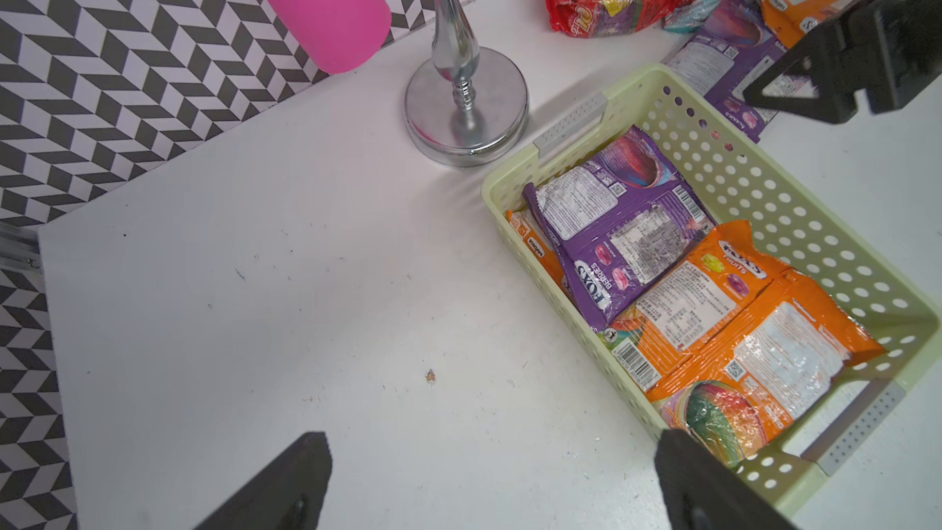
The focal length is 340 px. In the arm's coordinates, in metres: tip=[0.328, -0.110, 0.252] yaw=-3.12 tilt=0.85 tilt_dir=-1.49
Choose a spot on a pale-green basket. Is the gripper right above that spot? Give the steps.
Pale-green basket: at (754, 189)
Going straight down, the gripper lands at: (495, 404)
Error right in the image ~ 0.232 m
Error up in the image ~ 0.164 m
Image right, in the arm's axes = (cos(yaw), sin(yaw)) = (cos(-3.12), sin(-3.12)) = (-1.000, -0.022)
Image up, in the arm's axes = (-sin(yaw), cos(yaw)) = (0.022, -1.000)
Move = error right * image right + error up * image up = 0.232 * (-1.000, -0.022) + 0.164 * (0.022, -1.000) = (-0.228, -0.169) m
Goal = tip + move = (0.328, -0.110) + (-0.228, -0.169) = (0.100, -0.279) m
Length of the move = sqrt((-0.228)**2 + (-0.169)**2) = 0.284 m
Lined up (within 0.02 m)? 0.284 >= 0.02, so no
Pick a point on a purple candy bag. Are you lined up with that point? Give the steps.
Purple candy bag: at (621, 226)
Going straight down, the gripper lands at: (495, 404)
Error right in the image ~ 0.118 m
Error up in the image ~ 0.140 m
Image right, in the arm's axes = (cos(yaw), sin(yaw)) = (cos(-3.12), sin(-3.12)) = (-1.000, -0.022)
Image up, in the arm's axes = (-sin(yaw), cos(yaw)) = (0.022, -1.000)
Move = error right * image right + error up * image up = 0.118 * (-1.000, -0.022) + 0.140 * (0.022, -1.000) = (-0.115, -0.143) m
Goal = tip + move = (0.328, -0.110) + (-0.115, -0.143) = (0.213, -0.253) m
Length of the move = sqrt((-0.115)**2 + (-0.143)**2) = 0.184 m
Lined up (within 0.02 m)? 0.184 >= 0.02, so no
